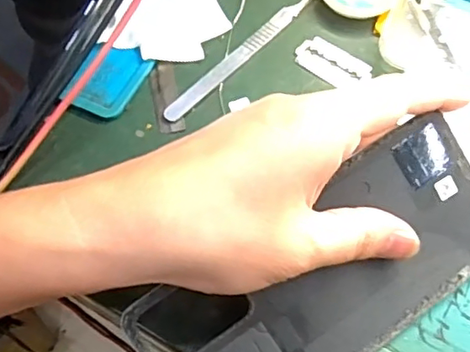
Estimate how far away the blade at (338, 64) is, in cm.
30.5
